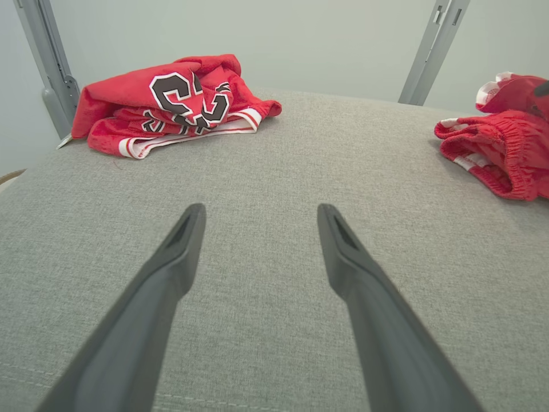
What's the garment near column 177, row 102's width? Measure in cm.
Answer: 8.4 centimeters
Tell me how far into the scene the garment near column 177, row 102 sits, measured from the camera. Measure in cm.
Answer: 30.1 centimeters
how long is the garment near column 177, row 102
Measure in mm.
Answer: 219 millimeters
